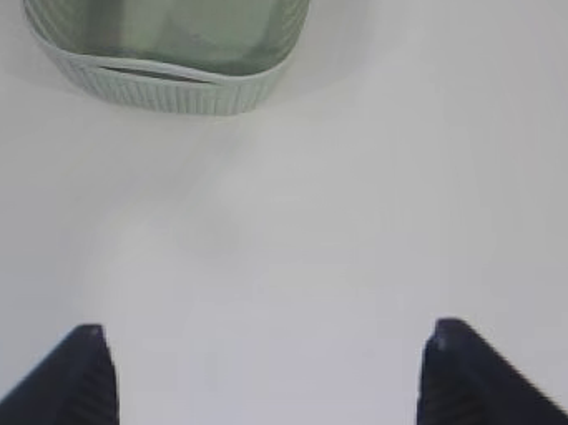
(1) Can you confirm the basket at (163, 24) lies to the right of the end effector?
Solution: nope
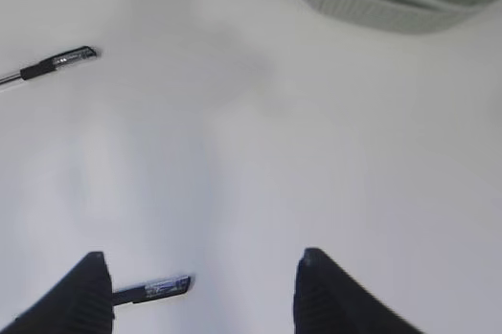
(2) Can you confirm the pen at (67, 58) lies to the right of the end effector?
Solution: nope
